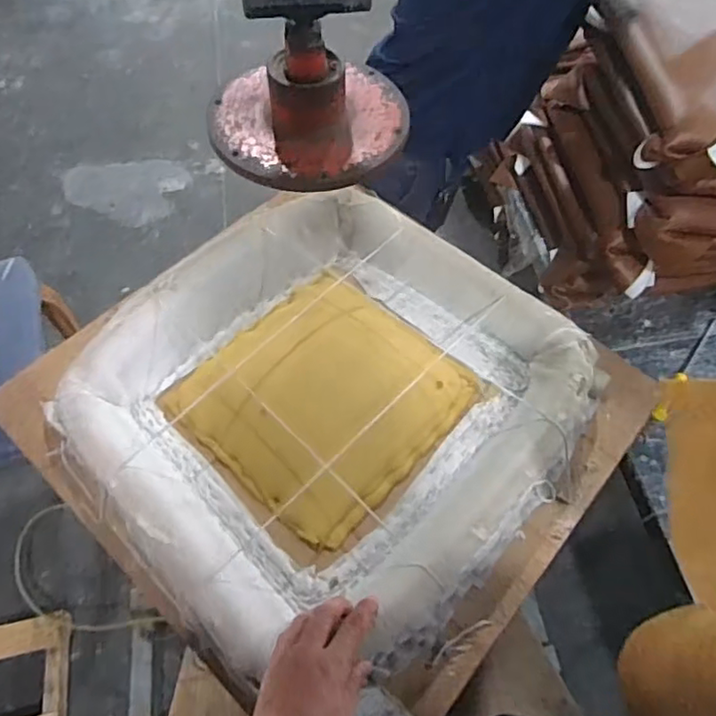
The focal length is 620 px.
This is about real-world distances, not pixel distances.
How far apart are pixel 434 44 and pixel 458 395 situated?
530 millimetres

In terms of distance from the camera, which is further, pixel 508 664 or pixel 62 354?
pixel 508 664

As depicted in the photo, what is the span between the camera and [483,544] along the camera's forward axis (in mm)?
676

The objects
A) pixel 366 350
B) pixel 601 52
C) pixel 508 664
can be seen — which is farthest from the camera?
pixel 508 664

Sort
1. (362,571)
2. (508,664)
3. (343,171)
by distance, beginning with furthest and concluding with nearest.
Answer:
(508,664), (362,571), (343,171)

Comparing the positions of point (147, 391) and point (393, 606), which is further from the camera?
point (147, 391)

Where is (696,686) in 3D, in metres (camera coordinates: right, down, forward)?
(0.284, 0.274, 0.532)

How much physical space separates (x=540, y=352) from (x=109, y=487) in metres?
0.55

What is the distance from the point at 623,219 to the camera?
1.05 m

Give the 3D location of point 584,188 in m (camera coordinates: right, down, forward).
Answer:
(0.441, -0.330, 1.166)

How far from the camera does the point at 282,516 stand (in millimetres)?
740

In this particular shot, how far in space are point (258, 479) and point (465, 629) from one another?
0.942 ft

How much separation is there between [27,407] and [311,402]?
14.67 inches

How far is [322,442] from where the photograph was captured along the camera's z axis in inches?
29.12

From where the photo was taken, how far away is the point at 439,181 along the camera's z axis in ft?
3.52

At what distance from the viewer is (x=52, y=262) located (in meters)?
2.29

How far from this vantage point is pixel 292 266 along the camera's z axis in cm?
93.8

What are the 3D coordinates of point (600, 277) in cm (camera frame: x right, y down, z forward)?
(50.2, -16.6, 125.0)

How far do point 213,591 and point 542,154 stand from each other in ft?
3.49

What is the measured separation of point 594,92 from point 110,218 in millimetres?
1866

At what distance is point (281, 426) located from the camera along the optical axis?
0.77 meters

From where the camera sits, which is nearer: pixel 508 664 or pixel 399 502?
pixel 399 502

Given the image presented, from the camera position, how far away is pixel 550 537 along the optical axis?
737 mm
